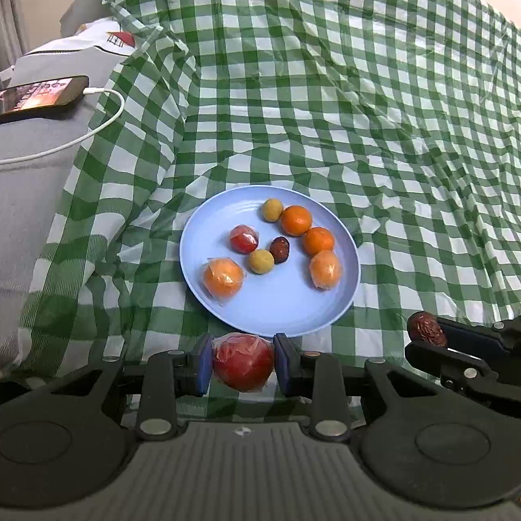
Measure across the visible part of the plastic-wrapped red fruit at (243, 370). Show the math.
Actual size ≈ 2.7 cm
Opposite edges: (243, 333), (243, 392)
Apparent size = 392 − 333 = 59 px
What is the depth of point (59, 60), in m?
0.282
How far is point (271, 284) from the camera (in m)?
0.319
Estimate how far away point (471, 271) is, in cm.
35.4
